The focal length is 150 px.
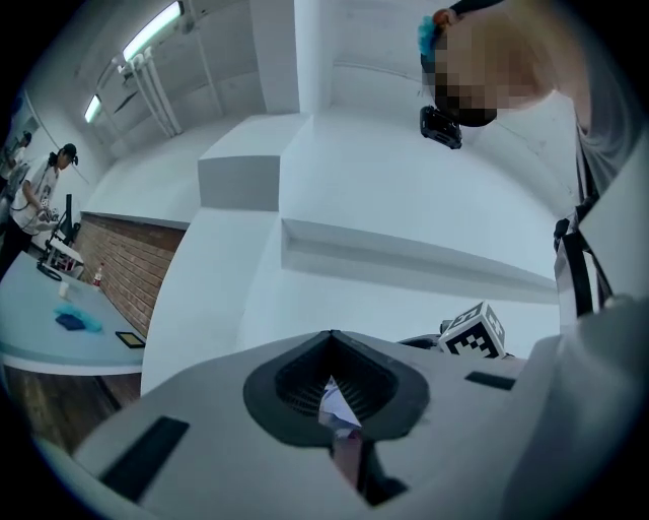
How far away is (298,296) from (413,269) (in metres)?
0.53

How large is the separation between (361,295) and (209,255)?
0.60 m

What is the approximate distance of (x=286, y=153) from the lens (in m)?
0.48

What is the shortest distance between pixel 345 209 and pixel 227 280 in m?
0.49

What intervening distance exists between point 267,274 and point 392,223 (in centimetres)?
50.5

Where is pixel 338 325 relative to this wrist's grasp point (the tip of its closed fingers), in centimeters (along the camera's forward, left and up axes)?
(45.3, -3.6, -20.7)

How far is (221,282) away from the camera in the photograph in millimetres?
422

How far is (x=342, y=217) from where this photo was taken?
565 mm

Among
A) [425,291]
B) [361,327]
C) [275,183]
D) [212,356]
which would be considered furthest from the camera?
[425,291]

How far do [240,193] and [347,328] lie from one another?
663 millimetres

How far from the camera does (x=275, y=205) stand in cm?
52.6

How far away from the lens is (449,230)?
0.56 m

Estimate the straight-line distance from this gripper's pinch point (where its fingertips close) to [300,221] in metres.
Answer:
0.50

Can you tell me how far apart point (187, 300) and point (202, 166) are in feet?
1.75

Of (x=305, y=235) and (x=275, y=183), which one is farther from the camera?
(x=305, y=235)

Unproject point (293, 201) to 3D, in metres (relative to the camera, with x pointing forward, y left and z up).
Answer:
(0.591, 0.134, 0.228)

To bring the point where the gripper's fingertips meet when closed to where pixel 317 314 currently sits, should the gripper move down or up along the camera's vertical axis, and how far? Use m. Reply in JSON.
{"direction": "down", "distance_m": 0.167}

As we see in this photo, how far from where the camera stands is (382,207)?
593 millimetres

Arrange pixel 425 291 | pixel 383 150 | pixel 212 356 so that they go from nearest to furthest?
pixel 212 356 → pixel 425 291 → pixel 383 150

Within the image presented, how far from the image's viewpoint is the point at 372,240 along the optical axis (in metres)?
0.59

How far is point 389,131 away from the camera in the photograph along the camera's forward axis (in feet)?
3.09

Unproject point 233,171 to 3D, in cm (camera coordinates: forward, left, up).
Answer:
(48.2, 35.1, 32.9)

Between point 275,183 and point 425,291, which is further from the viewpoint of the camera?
point 425,291

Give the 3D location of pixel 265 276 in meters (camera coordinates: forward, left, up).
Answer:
(0.500, 0.210, -0.064)

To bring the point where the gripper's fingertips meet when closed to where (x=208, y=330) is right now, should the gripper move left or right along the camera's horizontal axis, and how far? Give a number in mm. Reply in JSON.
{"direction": "left", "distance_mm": 356}

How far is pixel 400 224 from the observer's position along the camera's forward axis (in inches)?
22.09

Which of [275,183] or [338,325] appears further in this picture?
[338,325]
